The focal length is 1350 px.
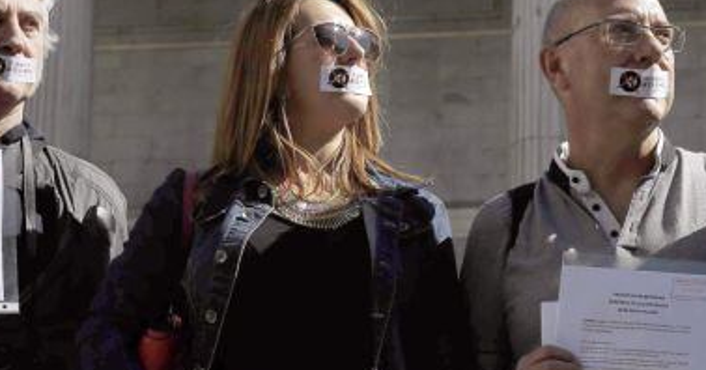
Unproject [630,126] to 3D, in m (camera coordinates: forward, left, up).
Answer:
(3.77, -0.78, 0.17)

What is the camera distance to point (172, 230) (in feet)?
12.2

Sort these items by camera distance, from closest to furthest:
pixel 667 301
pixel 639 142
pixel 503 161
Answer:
pixel 667 301
pixel 639 142
pixel 503 161

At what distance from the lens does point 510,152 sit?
55.3 feet

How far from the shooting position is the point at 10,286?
3947 mm

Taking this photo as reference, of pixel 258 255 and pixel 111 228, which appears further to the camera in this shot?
pixel 111 228

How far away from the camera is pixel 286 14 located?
12.8 feet

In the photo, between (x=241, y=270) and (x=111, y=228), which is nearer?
(x=241, y=270)

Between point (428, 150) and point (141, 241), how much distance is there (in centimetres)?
1666

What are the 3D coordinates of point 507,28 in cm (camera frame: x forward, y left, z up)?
(2044, -233, 236)

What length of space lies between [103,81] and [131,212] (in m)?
2.48

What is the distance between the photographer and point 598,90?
3.78m

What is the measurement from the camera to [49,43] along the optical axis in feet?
15.6

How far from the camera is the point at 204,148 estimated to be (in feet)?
68.7

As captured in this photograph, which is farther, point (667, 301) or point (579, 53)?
point (579, 53)

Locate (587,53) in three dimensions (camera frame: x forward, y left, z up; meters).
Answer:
(3.81, -0.66, 0.37)

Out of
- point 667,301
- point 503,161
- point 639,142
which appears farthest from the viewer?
point 503,161

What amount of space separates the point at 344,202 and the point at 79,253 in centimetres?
103

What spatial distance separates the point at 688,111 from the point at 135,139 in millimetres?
8465

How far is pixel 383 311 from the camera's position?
3.53 metres

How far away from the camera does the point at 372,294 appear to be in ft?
11.7

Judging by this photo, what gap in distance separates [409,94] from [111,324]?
17.1 metres

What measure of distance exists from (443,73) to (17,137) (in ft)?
53.7
